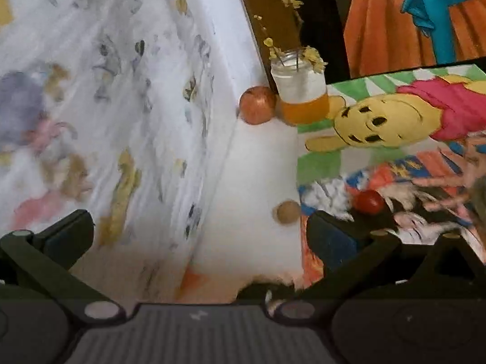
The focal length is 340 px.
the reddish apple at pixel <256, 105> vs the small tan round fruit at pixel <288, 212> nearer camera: the small tan round fruit
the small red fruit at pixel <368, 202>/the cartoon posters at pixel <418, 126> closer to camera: the small red fruit
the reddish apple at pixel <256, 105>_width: 2.4 in
